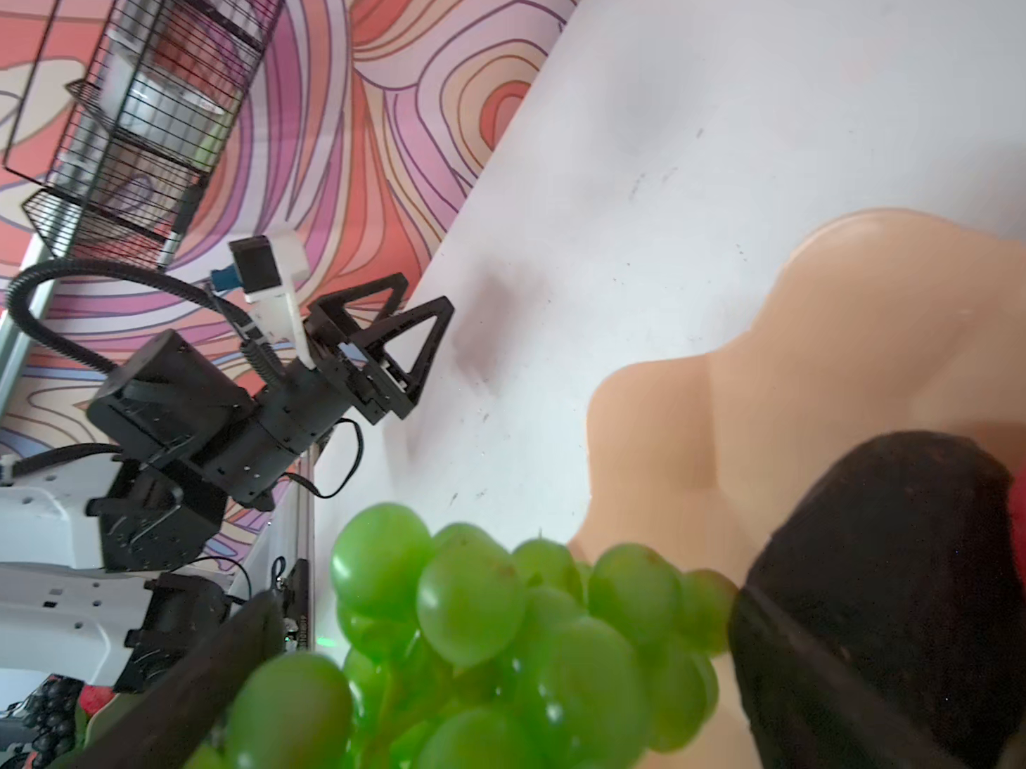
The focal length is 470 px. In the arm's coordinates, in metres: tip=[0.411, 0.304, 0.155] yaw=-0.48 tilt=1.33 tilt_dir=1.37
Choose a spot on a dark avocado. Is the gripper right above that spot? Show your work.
Dark avocado: at (888, 546)
Spot straight below the gripper: (802, 687)
Error right in the image ≈ 0.053 m
Error up in the image ≈ 0.017 m
Image right, in the arm's axes = (cos(yaw), sin(yaw)) = (cos(-0.48), sin(-0.48)) = (0.887, -0.462)
Image up, in the arm's axes = (-sin(yaw), cos(yaw)) = (0.462, 0.887)
Move = error right × image right + error up × image up = 0.053 × (0.887, -0.462) + 0.017 × (0.462, 0.887) = (0.055, -0.009) m
New position = tip + move = (0.411, 0.304) + (0.055, -0.009) = (0.466, 0.295) m
Distance to move = √(0.055² + (-0.009)²) = 0.056 m
Lined up (within 0.02 m)? 0.056 ≥ 0.02, so no
